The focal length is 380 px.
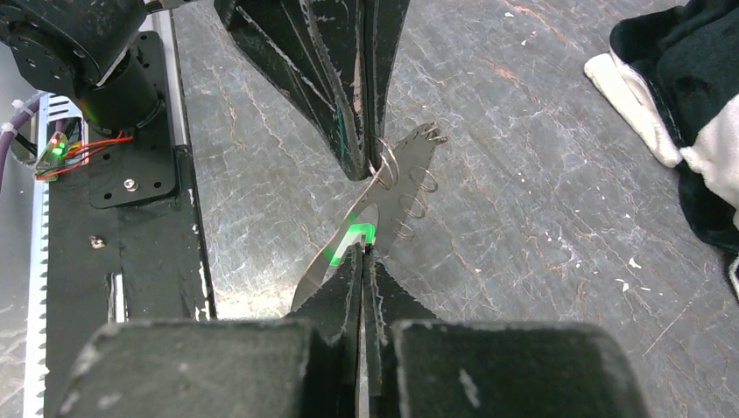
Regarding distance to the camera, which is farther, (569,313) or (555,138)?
(555,138)

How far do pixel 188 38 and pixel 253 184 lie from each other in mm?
198

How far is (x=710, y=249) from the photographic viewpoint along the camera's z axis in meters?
0.34

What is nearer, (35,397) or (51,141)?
(35,397)

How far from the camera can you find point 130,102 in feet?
1.04

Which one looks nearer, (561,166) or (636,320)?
(636,320)

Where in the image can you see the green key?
(357,234)

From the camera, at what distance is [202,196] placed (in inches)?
12.99

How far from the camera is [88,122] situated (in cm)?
33.3

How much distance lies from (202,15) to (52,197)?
0.807 ft

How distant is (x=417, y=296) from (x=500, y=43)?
311 millimetres

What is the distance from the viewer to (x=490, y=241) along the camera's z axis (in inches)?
12.98

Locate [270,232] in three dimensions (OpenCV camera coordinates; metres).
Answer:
(-0.083, 0.020, 0.320)

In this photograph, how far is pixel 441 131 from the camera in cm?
37.4

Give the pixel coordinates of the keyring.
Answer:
(418, 180)

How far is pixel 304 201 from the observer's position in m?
0.33

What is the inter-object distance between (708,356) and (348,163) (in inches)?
13.51

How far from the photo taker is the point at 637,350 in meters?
0.30

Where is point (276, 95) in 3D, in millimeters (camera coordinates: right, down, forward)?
(-94, -114, 379)
